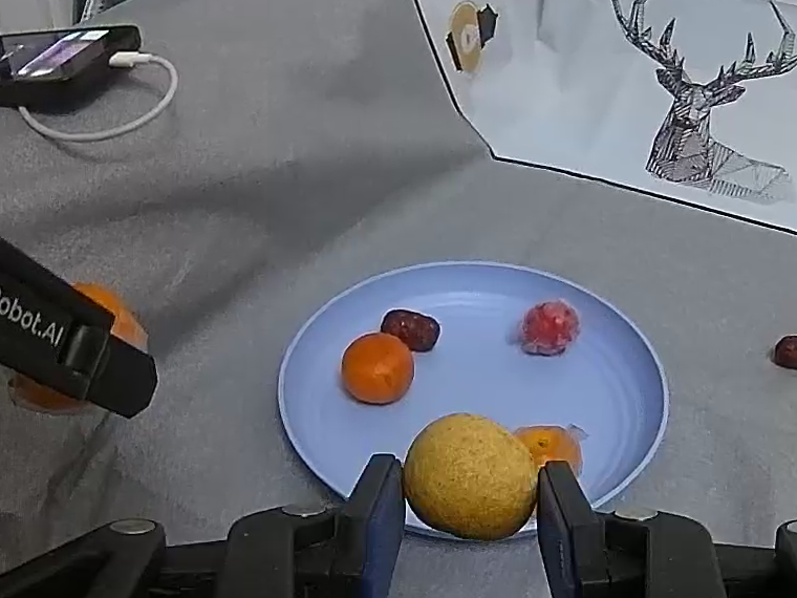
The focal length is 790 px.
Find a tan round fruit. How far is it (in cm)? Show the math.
Pixel: (470, 476)
Edges: (402, 473), (534, 480)
Apparent size = √((534 − 402)² + (480 − 473)²) = 132 px
True size ≈ 2.4 cm
Depth = focal length × true size / apparent size = 790 × 2.4 / 132 = 14.4 cm
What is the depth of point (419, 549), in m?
0.343
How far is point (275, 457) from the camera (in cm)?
37.3
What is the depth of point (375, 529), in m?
0.110
